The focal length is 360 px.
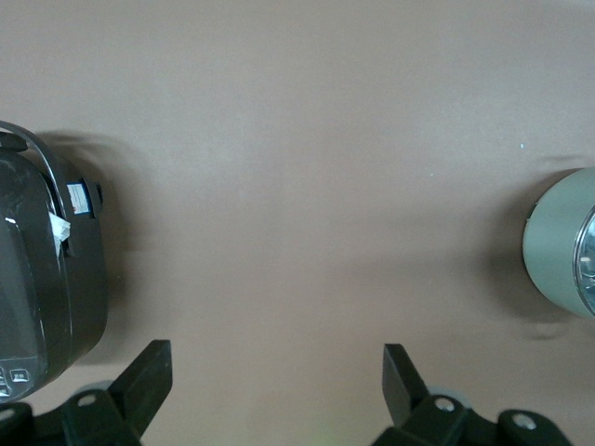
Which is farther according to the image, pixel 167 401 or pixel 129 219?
pixel 167 401

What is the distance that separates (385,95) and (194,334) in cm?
53.4

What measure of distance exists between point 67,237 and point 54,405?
1.335 feet

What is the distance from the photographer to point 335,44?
22.91 inches

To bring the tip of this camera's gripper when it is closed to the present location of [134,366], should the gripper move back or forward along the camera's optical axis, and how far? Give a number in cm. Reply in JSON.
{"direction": "back", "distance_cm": 3.4}

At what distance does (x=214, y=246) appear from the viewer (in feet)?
2.071

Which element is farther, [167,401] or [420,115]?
[167,401]

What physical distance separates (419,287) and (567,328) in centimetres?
27.8

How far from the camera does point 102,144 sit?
2.004 feet

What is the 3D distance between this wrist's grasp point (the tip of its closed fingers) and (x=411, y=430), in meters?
0.081

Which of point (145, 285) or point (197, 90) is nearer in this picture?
point (197, 90)

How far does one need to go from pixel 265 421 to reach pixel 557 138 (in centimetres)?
71.7

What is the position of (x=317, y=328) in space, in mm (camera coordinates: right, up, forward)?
(31, -182, 647)

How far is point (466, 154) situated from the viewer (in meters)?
0.601

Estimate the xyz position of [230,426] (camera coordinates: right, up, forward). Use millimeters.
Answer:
(-133, -379, 677)

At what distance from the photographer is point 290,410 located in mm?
670

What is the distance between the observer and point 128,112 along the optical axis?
603 mm

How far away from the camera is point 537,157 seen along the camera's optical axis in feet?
1.967

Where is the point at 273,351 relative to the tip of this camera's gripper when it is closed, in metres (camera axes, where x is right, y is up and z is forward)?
(-0.038, -0.165, 0.491)

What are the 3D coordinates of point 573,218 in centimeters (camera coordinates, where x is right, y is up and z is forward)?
(38.2, 1.1, 50.0)

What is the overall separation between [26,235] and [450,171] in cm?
63.0

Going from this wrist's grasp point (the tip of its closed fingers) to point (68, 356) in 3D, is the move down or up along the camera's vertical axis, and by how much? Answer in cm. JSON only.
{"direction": "down", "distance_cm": 12.5}

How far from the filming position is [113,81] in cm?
59.6

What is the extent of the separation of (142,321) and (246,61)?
1.611 feet

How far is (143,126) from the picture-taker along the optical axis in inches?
23.84
